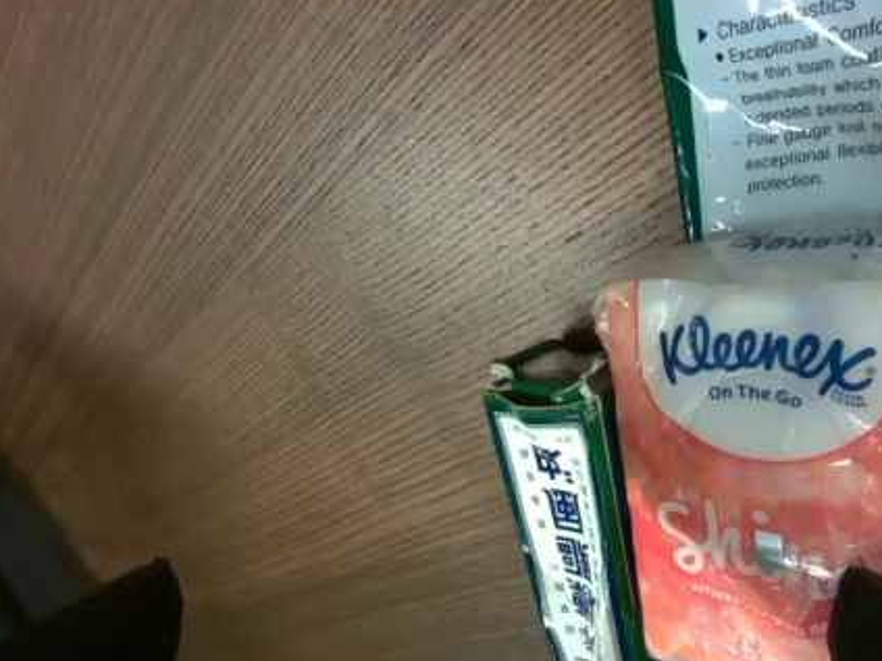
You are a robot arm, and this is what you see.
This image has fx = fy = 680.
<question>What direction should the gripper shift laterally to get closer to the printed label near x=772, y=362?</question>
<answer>right</answer>
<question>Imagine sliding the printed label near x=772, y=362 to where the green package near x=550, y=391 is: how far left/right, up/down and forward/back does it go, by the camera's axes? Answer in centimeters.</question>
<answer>2.8 to the left, then 0.6 down, then 3.6 forward</answer>
